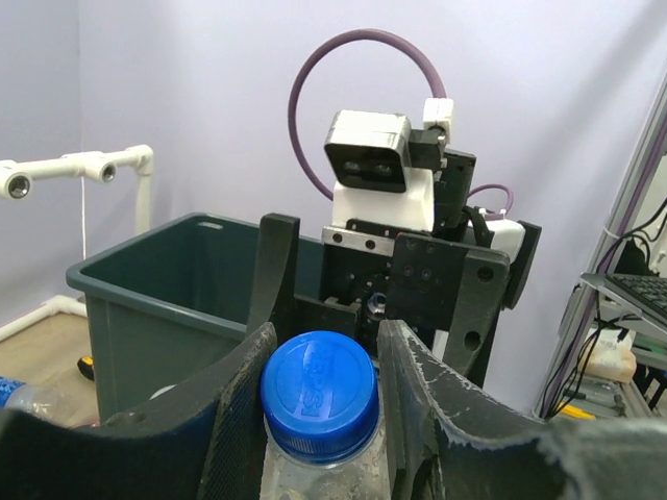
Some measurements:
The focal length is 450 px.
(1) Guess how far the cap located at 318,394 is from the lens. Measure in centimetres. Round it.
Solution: 11 centimetres
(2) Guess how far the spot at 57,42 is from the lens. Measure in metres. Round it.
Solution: 0.84 metres
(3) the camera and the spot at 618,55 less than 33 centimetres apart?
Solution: No
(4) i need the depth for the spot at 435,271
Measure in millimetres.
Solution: 244 millimetres
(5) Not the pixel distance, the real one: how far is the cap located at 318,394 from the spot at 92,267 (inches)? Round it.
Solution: 17 inches
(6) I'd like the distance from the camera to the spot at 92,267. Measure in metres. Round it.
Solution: 0.48 metres
